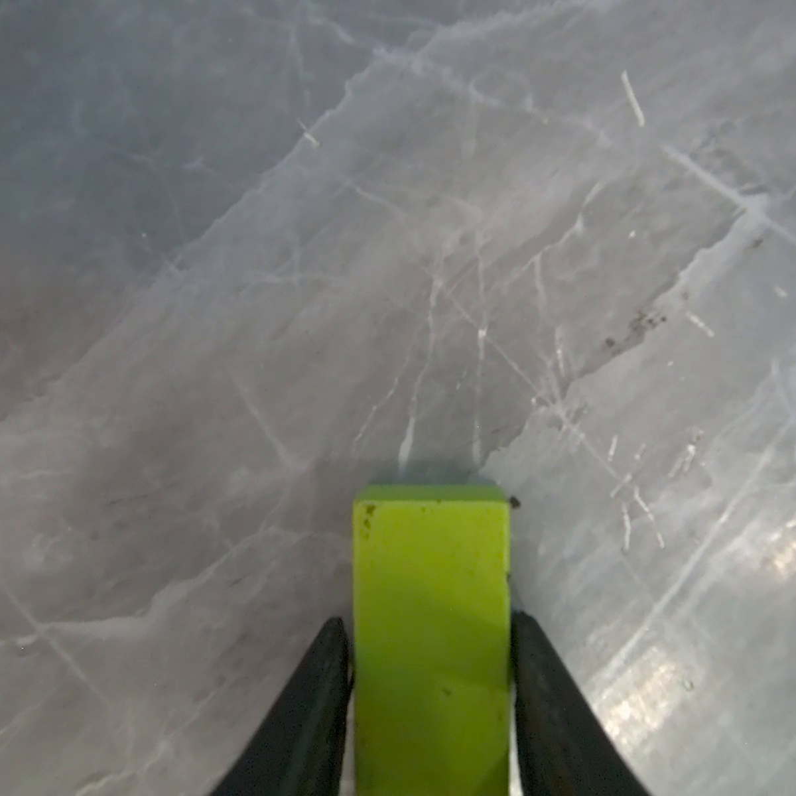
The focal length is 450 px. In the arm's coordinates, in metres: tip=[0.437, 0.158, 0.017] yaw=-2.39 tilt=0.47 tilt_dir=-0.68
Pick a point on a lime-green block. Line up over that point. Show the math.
Lime-green block: at (431, 566)
Spot straight below the gripper: (434, 643)
Error right in the image ~ 0.000 m
Error up in the image ~ 0.019 m
Image right, in the arm's axes = (cos(yaw), sin(yaw)) = (cos(-2.39), sin(-2.39)) = (-0.731, -0.683)
Image up, in the arm's axes = (-sin(yaw), cos(yaw)) = (0.683, -0.731)
Move = error right * image right + error up * image up = 0.000 * (-0.731, -0.683) + 0.019 * (0.683, -0.731) = (0.013, -0.014) m
Goal = tip + move = (0.437, 0.158) + (0.013, -0.014) = (0.450, 0.144) m
Distance to move = sqrt(0.013**2 + (-0.014)**2) = 0.019 m
Lined up before the move (within 0.02 m)? 0.019 < 0.02, so yes
